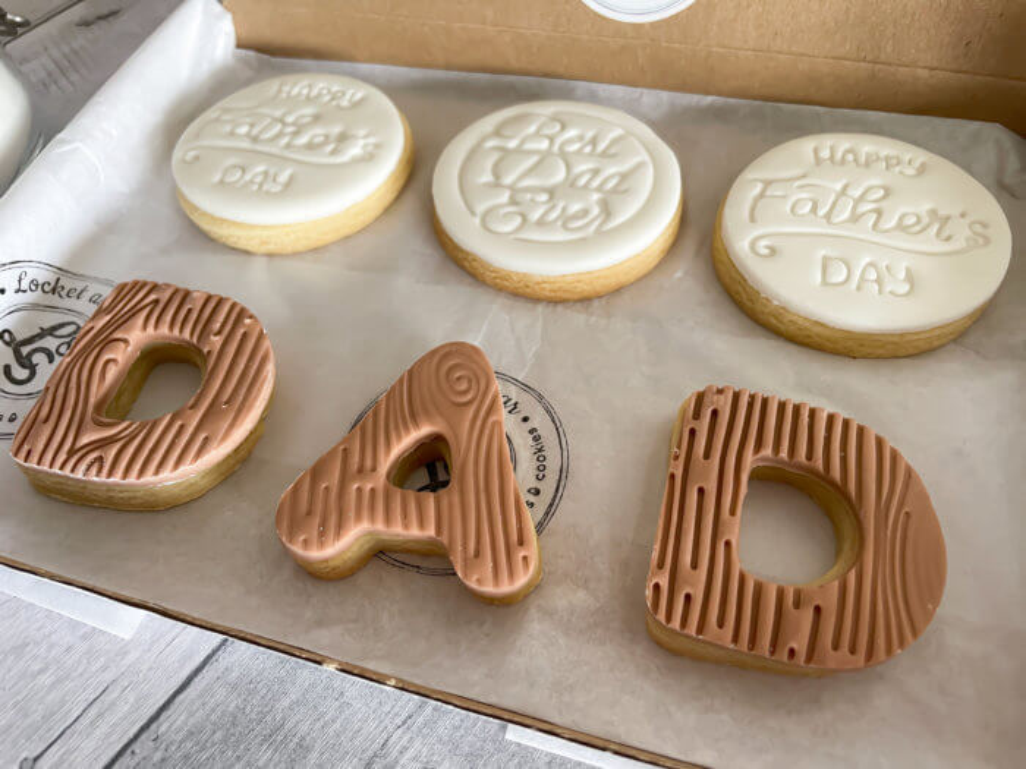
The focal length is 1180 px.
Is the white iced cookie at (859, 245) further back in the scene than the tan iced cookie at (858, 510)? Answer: Yes
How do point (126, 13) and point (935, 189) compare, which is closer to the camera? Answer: Point (935, 189)
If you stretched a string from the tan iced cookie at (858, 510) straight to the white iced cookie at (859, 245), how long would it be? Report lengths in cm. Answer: 7.1 centimetres
